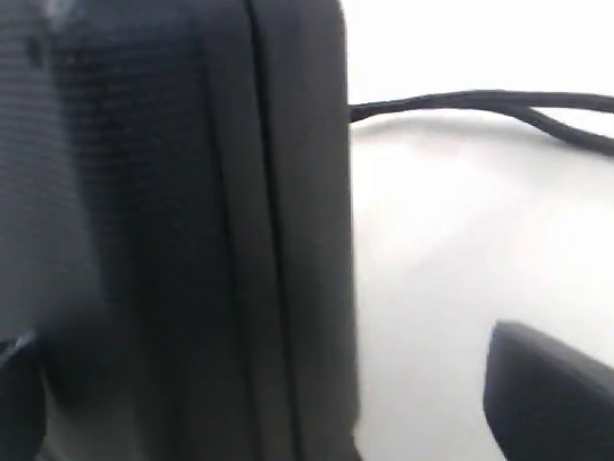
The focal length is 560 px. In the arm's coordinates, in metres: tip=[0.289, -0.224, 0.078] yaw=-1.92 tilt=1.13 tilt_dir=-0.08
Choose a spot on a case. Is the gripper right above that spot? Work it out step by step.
Case: pixel (124, 227)
Where the gripper would land: (264, 396)
Gap right in the picture: about 0.004 m
Gap up in the picture: about 0.005 m
Picture right, in the arm's axes = (cos(yaw), sin(yaw)) = (cos(-1.92), sin(-1.92)) = (-0.342, -0.940)
Picture up, in the arm's axes = (-sin(yaw), cos(yaw)) = (0.940, -0.342)
Move = gap right * picture right + gap up * picture up = 0.004 * (-0.342, -0.940) + 0.005 * (0.940, -0.342) = (0.003, -0.005) m
Target = tip + move = (0.289, -0.224) + (0.003, -0.005) = (0.292, -0.229) m
Distance to move = sqrt(0.003^2 + (-0.005)^2) = 0.006 m
Lined up (within 0.02 m)? 0.006 < 0.02, so yes
